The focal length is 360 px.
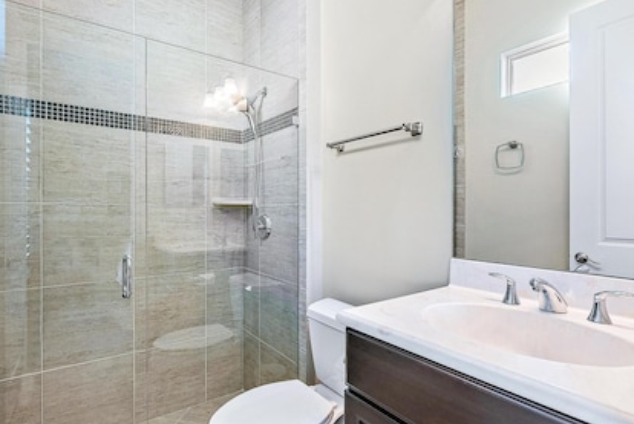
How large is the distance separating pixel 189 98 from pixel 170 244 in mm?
801

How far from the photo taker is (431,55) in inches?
52.3

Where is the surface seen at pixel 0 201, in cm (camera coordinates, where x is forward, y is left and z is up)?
(144, 138, 5)

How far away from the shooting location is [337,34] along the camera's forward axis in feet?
5.70

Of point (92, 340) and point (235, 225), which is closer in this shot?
point (92, 340)

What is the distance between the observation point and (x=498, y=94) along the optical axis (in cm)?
118

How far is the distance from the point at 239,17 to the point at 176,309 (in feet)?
6.19

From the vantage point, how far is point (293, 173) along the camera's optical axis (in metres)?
1.90

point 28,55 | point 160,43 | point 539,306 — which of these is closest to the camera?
point 539,306

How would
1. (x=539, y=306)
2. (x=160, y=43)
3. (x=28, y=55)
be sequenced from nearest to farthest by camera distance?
(x=539, y=306) → (x=28, y=55) → (x=160, y=43)

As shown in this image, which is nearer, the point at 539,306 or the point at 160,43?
the point at 539,306

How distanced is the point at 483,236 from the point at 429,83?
1.91 ft

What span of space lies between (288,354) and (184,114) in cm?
142

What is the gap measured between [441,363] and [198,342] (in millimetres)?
1614

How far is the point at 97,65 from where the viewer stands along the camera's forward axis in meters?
1.66

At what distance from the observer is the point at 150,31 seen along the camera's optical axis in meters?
1.96

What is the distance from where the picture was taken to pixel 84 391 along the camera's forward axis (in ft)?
5.47

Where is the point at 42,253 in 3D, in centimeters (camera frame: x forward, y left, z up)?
(157, 129, -19)

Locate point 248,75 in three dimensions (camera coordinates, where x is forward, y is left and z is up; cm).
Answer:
(199, 40, 78)

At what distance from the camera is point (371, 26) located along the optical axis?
1557mm

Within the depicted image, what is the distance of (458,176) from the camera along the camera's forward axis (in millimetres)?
1254

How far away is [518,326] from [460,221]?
377mm
